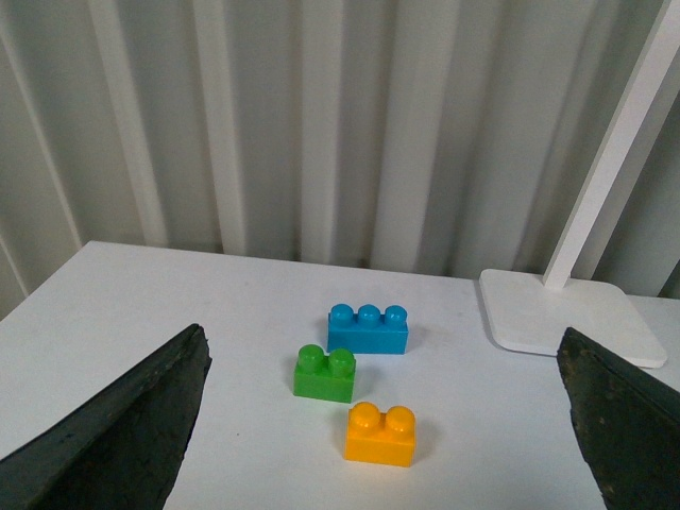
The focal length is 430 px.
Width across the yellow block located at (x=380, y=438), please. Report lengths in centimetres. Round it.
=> 6 cm
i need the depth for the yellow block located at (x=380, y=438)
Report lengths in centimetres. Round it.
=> 38 cm
